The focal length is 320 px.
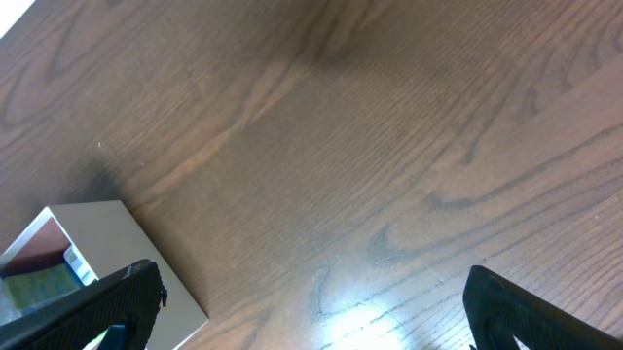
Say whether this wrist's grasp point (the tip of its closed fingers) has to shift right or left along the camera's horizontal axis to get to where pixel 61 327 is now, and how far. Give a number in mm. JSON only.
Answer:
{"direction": "left", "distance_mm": 50}

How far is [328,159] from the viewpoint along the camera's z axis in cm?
34.3

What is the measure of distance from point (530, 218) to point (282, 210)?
0.808 feet

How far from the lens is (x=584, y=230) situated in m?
0.29

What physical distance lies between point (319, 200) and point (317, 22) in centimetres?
19.7

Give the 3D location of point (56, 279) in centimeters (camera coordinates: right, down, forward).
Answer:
(-29.1, 12.3, 36.2)

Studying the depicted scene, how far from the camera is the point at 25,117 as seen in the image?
1.439 feet

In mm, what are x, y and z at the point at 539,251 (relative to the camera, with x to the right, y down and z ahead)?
(219, 74, 297)

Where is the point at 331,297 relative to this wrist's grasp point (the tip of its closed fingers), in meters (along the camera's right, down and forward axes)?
(0.025, 0.098, 0.244)

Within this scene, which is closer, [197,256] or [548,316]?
[548,316]

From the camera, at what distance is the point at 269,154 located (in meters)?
0.36

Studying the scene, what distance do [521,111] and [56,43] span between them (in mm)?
578

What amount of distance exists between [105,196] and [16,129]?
7.10 inches

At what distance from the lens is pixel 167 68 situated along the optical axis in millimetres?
390

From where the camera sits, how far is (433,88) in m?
0.32

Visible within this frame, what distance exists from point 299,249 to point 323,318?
7.8 cm

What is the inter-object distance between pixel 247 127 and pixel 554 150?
12.27 inches

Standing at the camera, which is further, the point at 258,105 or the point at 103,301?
the point at 258,105

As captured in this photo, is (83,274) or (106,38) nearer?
(83,274)

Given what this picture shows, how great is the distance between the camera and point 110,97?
1.338 feet

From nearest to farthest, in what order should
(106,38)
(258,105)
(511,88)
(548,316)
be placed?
(548,316) < (511,88) < (258,105) < (106,38)

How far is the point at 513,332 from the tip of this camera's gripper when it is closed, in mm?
53

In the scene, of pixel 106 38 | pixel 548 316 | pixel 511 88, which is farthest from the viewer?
pixel 106 38

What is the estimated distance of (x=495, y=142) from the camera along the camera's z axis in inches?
12.07

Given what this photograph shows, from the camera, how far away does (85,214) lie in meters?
0.34

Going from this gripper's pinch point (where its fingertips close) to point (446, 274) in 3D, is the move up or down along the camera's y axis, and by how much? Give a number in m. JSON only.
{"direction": "down", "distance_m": 0.066}

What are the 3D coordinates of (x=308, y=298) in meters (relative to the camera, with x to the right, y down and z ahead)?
(0.000, 0.137, 0.344)
